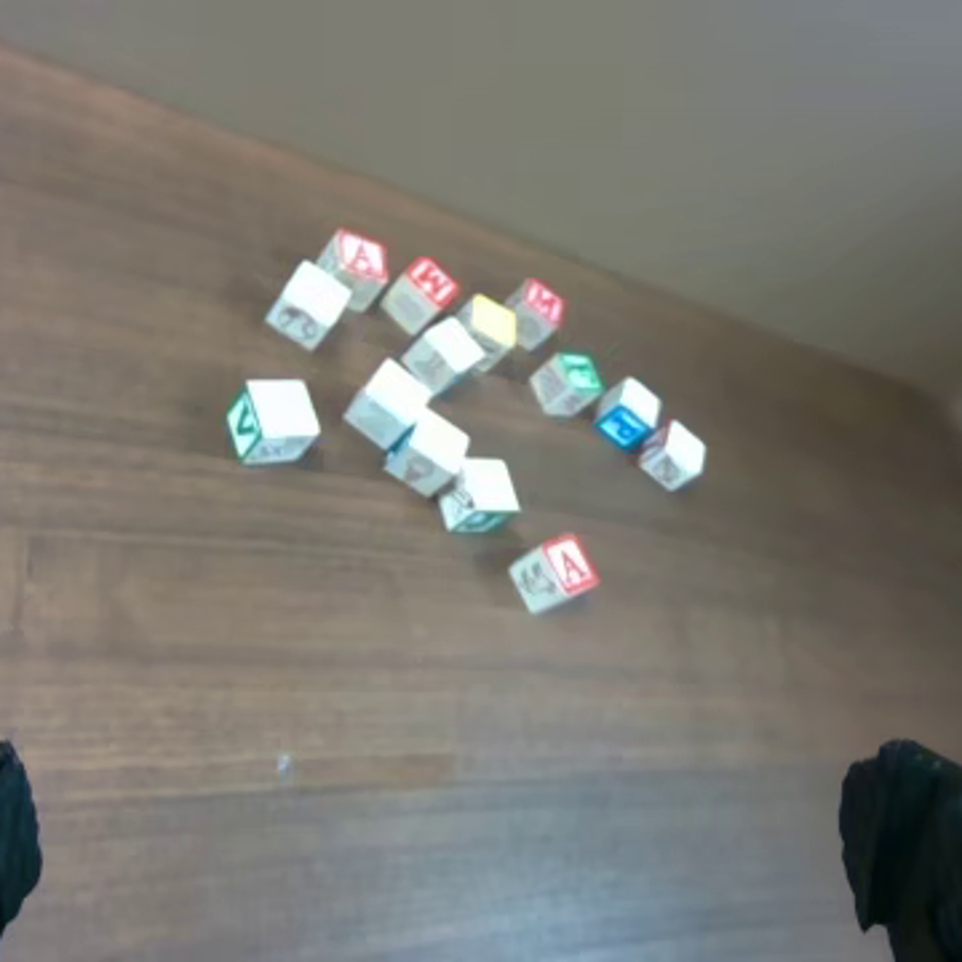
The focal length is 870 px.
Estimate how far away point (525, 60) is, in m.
0.515
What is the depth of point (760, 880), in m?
0.478
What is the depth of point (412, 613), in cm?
43.1
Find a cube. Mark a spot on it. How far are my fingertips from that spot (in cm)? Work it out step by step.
Where the fingertips would meet: at (444, 789), depth ~ 9.5 cm
Cube: at (271, 423), depth ~ 40.2 cm
Ahead = object depth - fingertip depth = 40.2 - 9.5 = 30.7 cm
Right of the fingertips ~ -8.3 cm
Down from the fingertips ~ -6.1 cm
Total distance = sqrt(ahead**2 + right**2 + down**2) = sqrt(30.7**2 + (-8.3)**2 + (-6.1)**2) = 32.4 cm
